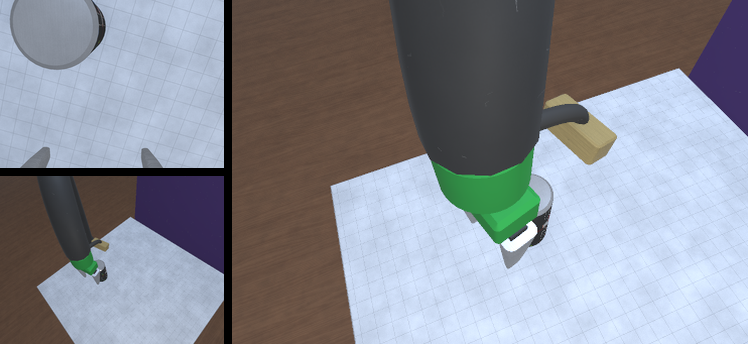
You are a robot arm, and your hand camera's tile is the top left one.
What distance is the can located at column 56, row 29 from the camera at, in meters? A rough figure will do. Around 0.16 meters.
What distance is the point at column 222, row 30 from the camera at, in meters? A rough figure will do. Around 0.28 meters.
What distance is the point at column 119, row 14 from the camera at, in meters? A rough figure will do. Around 0.27 meters.
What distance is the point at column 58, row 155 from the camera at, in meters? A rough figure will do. Around 0.32 meters.
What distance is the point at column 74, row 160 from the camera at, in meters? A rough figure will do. Around 0.32 meters.
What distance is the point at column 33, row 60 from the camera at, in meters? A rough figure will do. Around 0.17 meters.
